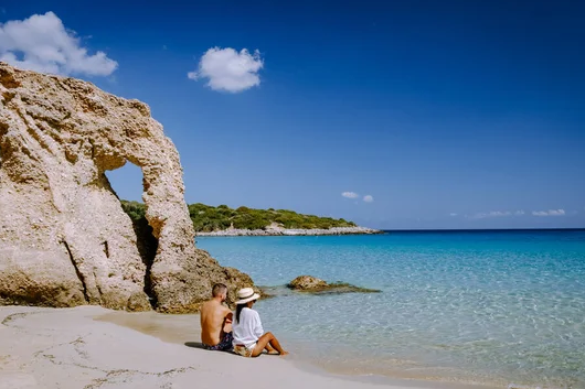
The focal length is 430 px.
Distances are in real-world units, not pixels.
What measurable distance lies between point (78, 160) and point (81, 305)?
341 centimetres

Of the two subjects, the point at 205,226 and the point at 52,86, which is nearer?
the point at 52,86

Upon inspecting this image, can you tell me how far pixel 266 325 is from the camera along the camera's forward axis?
9.38 m

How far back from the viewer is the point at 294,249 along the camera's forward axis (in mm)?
35650

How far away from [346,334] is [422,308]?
3.44 metres

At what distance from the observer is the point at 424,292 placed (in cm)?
1339

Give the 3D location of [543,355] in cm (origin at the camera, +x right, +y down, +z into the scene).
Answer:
(408, 262, 684)

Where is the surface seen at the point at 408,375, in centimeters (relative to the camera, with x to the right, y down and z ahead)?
(165, 256, 598)

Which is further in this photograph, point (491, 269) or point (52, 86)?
point (491, 269)

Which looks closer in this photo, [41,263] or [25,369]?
[25,369]

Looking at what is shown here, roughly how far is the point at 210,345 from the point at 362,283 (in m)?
9.96

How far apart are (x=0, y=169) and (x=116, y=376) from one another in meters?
6.66

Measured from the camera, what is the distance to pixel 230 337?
6672 mm

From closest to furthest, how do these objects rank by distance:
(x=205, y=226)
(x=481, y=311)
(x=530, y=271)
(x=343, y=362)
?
(x=343, y=362)
(x=481, y=311)
(x=530, y=271)
(x=205, y=226)

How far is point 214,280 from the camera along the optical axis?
11.2 metres

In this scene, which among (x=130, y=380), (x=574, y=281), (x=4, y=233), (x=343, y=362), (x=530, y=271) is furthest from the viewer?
(x=530, y=271)

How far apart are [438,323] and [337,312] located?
249cm

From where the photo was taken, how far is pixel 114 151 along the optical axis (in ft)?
35.2

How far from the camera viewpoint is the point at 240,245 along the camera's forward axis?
43.0 metres

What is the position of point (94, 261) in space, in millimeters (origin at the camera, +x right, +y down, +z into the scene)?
(-4438, 1513, 9673)

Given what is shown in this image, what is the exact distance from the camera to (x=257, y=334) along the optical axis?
651 cm

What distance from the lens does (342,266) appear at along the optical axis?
74.2 feet

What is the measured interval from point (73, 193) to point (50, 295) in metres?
2.39
